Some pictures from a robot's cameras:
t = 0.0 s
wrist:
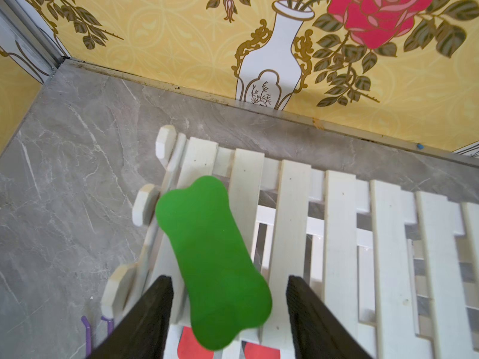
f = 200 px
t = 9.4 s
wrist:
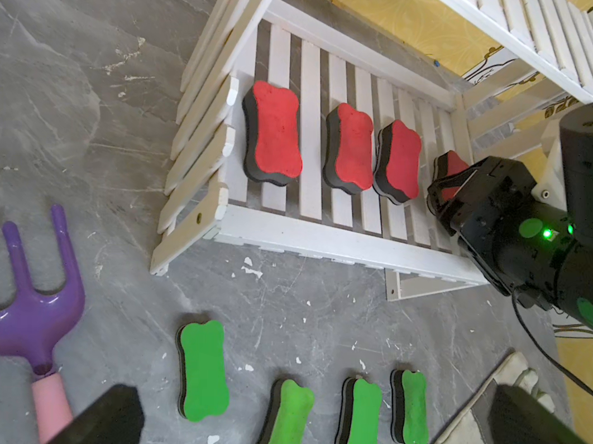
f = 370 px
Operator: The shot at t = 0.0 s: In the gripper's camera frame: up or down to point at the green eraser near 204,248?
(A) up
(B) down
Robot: (A) up
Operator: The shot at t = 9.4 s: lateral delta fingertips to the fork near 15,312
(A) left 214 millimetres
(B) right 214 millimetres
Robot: (A) left 214 millimetres
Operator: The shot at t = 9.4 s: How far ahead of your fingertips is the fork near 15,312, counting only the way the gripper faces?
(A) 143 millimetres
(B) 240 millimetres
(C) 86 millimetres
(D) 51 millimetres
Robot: (A) 143 millimetres
